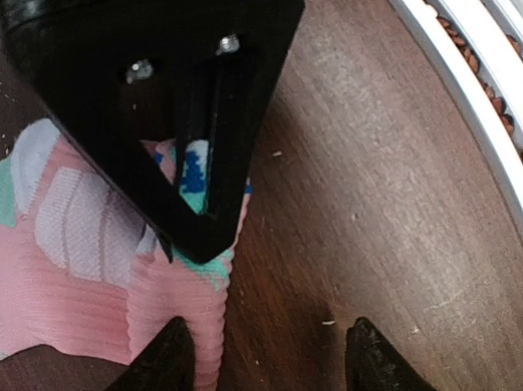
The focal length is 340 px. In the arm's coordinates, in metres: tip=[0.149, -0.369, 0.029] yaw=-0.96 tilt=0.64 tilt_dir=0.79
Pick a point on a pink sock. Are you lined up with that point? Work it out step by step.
Pink sock: pixel (48, 261)
Where the gripper would land, going straight down: (277, 318)
Offset right in the image ≈ -0.088 m
Offset up in the image ≈ 0.015 m
Image right, in the arm's axes = (cos(yaw), sin(yaw)) = (cos(-0.96), sin(-0.96)) = (0.574, -0.819)
Image up, in the arm's axes = (-sin(yaw), cos(yaw)) = (0.819, 0.574)
Move = offset right × image right + offset up × image up = -0.088 × (0.574, -0.819) + 0.015 × (0.819, 0.574) = (-0.038, 0.081) m
Goal = tip + move = (0.149, -0.369) + (-0.038, 0.081) = (0.111, -0.288) m
Length of the move = √((-0.038)² + 0.081²) = 0.089 m
Lined up (within 0.02 m)? 0.089 ≥ 0.02, so no
